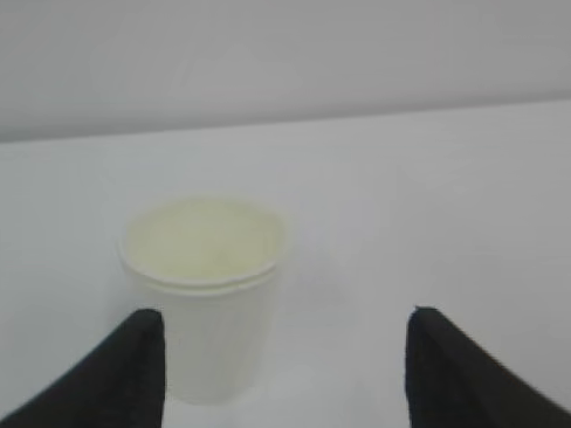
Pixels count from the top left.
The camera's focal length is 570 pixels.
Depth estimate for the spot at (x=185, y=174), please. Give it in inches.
17.7 inches, roughly.
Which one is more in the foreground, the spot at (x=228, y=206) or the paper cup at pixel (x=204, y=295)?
It looks like the paper cup at pixel (x=204, y=295) is nearer.
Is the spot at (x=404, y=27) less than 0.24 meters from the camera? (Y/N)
N
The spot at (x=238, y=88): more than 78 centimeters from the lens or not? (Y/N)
N
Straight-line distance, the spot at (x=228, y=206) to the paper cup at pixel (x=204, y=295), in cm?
~6.6 centimeters
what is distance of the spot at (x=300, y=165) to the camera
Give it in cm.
The spot at (x=300, y=165) sits about 47.2 centimeters away.
